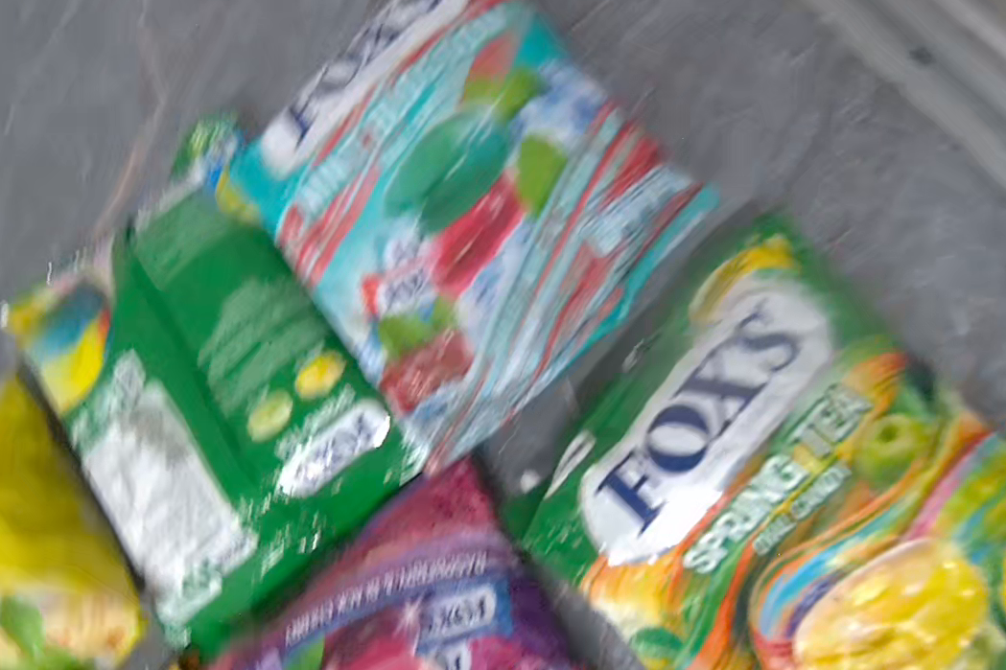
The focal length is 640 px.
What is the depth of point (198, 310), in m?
0.252
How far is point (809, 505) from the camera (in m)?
0.188
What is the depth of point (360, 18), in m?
0.278
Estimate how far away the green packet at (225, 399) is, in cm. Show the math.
True size ≈ 11.7 cm
Opposite edges: (94, 491), (329, 327)
Size in pixels = sqrt((329 - 94)^2 + (491 - 327)^2) = 287 px
Depth = focal length * true size / size in pixels = 640 * 11.7 / 287 = 26.1 cm
